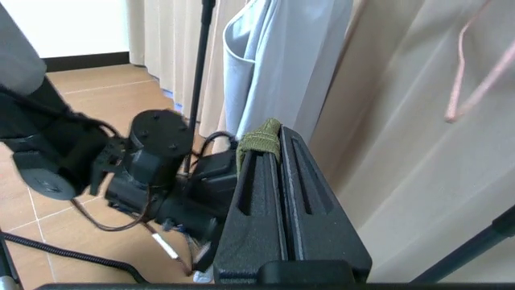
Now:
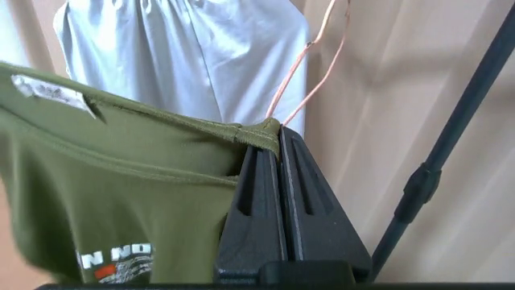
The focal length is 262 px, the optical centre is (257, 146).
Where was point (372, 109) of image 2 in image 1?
[482, 116]
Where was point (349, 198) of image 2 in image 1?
[417, 201]
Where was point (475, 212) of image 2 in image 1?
out of view
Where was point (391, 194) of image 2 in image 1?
[469, 210]
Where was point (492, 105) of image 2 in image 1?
out of view
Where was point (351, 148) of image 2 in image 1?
[439, 151]
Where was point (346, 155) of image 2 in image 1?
[431, 156]
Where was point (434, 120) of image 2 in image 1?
out of view
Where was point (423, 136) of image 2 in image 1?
out of view
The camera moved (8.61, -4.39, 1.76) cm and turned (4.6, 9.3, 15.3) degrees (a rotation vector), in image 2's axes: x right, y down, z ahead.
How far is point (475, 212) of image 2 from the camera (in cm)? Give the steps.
In image 1: out of view, so can't triangulate
Depth ~ 56.3 cm
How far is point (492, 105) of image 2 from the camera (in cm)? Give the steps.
In image 1: out of view, so can't triangulate
Depth ~ 48.0 cm
